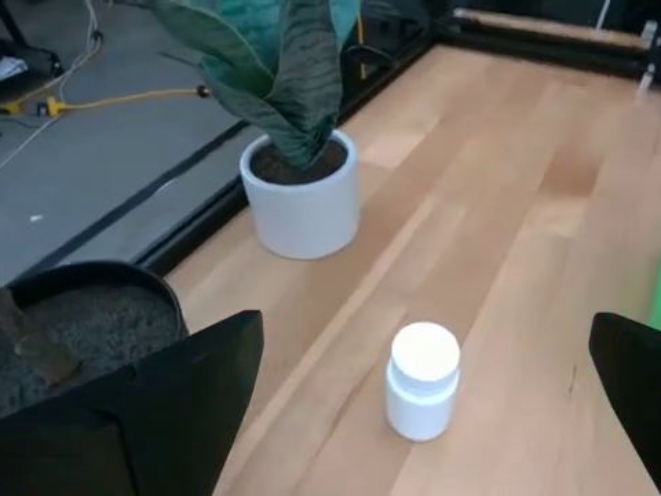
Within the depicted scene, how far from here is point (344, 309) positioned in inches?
13.46

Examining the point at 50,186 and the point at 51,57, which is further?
the point at 51,57

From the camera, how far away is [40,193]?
7.047ft

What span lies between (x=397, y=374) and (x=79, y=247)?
1.92 metres

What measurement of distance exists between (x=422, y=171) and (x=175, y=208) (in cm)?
171.6

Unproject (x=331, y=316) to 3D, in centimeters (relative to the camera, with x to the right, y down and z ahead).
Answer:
(0.1, 5.2, 33.9)

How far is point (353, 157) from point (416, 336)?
0.17 m

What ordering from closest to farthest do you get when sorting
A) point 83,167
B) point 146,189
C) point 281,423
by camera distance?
point 281,423, point 146,189, point 83,167

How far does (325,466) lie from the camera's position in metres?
0.26

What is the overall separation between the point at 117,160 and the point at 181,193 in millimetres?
483

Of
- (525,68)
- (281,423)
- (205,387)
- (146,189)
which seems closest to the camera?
(205,387)

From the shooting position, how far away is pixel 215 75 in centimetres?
29.1

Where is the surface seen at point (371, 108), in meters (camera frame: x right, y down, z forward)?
(0.053, -0.179, 0.570)

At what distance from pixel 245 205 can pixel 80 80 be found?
3154 millimetres

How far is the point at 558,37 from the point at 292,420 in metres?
0.70

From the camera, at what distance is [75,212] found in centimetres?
202.9

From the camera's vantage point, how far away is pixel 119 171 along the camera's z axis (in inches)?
88.04

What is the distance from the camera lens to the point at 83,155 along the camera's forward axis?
2360 millimetres

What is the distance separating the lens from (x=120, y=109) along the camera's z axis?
269.2cm

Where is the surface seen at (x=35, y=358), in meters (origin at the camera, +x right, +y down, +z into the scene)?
(-0.130, 0.049, 0.207)

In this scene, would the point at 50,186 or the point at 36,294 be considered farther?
the point at 50,186

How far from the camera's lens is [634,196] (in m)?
0.41

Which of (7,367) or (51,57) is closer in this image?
(7,367)
